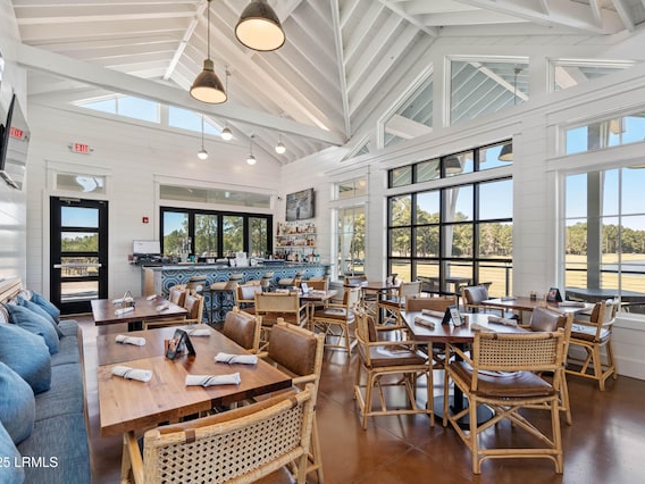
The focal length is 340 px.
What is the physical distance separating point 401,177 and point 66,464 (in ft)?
20.0

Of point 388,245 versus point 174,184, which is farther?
point 174,184

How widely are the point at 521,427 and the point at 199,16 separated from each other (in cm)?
749

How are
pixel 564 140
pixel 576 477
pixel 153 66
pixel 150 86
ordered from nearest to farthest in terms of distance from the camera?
1. pixel 576 477
2. pixel 564 140
3. pixel 150 86
4. pixel 153 66

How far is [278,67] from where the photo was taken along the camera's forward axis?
6.79 m

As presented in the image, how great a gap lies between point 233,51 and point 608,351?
307 inches

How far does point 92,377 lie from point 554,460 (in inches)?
161

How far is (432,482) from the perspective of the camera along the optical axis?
2023mm

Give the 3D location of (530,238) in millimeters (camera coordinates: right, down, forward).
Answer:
(2869, -55, 4556)

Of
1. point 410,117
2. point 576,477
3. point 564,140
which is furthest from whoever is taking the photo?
point 410,117

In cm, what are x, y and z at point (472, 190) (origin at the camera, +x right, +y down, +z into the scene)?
(244, -84, 539)

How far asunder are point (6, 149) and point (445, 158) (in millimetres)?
5642

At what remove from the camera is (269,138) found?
28.9 feet

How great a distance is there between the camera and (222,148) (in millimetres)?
8931

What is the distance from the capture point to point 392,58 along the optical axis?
6095 millimetres

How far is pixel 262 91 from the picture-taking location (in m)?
7.55

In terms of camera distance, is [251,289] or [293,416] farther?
[251,289]

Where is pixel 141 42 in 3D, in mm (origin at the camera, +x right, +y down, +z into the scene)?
(-3391, -3743, 6458)

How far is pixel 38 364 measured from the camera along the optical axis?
2209 mm

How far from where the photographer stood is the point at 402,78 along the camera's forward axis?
638 cm

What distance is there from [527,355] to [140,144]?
846 cm

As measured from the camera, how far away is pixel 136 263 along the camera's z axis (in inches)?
297
